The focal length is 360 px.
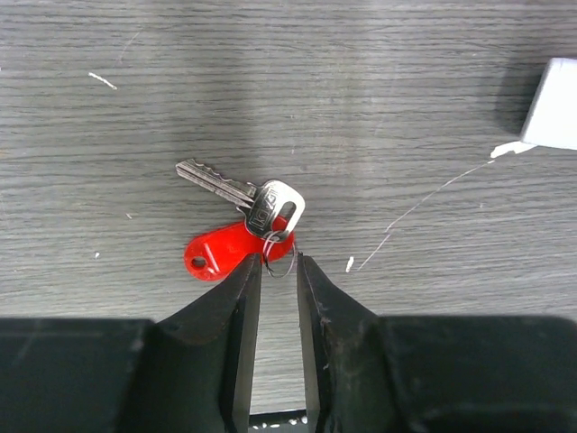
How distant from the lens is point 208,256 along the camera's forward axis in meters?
0.148

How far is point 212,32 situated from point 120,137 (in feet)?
0.166

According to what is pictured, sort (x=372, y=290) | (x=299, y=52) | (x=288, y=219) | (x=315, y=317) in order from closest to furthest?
(x=315, y=317) → (x=299, y=52) → (x=288, y=219) → (x=372, y=290)

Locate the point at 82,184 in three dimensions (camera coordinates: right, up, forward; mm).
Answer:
(-78, 14, 136)

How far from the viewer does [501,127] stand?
0.146 meters

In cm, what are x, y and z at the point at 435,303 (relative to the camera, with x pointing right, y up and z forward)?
(7.7, -4.2, 18.0)

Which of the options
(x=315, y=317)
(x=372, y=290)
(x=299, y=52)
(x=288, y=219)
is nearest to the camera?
(x=315, y=317)

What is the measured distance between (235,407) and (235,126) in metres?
0.095

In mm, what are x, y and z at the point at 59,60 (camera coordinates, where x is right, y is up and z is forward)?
(-76, 54, 118)

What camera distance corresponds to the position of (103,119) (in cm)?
12.7

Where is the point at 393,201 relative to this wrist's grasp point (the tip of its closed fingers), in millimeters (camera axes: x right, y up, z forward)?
(50, 26, 5)

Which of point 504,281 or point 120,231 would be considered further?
point 504,281

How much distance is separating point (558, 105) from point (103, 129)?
16.2 centimetres

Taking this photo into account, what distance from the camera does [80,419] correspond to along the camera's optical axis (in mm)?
29

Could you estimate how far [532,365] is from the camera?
32mm

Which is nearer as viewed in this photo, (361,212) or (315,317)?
(315,317)

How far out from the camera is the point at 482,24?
5.08 inches

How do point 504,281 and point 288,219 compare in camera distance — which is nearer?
point 288,219

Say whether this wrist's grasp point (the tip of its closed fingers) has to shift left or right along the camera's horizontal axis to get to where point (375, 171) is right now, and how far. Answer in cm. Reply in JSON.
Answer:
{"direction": "right", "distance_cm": 4.0}

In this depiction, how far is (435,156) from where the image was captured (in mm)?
148

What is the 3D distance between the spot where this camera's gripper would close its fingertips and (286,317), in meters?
0.038

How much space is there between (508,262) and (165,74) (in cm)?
17.7

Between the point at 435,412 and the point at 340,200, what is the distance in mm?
124

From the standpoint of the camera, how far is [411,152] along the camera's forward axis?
146mm

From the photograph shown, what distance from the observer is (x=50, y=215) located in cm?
13.9

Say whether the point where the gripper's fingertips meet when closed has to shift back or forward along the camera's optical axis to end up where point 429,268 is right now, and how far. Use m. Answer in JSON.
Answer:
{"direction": "forward", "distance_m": 0.021}
